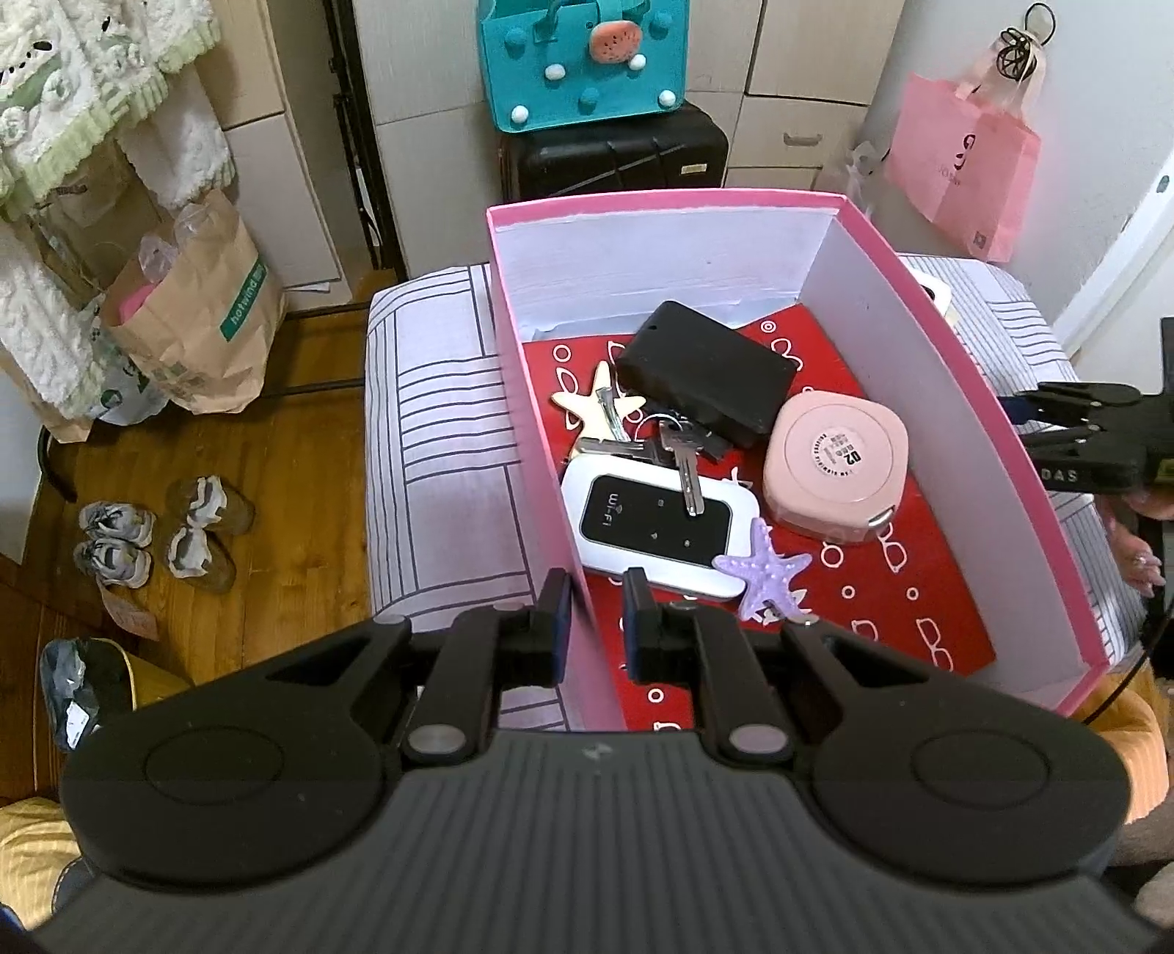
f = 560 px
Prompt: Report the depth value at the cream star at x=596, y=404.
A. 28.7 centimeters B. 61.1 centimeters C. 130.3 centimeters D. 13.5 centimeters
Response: A.

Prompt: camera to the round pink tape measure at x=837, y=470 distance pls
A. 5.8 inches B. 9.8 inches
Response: B.

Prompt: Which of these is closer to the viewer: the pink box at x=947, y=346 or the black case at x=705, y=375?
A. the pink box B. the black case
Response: A.

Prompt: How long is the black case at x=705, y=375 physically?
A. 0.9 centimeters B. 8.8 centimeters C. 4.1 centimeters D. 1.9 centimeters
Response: B.

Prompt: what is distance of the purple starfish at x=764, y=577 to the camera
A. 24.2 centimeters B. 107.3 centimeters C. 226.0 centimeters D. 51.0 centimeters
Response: A.

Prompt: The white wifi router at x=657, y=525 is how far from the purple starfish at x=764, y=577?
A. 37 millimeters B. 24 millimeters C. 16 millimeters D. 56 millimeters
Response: D.

